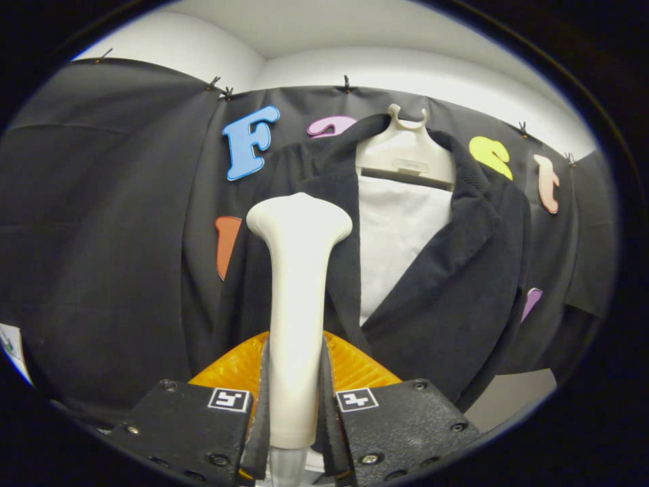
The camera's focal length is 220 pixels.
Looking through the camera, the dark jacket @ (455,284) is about 0.204 m away.
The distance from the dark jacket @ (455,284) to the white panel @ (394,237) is 0.094 m.
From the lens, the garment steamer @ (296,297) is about 0.124 m away.
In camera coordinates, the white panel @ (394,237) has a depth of 0.230 m.
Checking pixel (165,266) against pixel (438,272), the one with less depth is pixel (438,272).
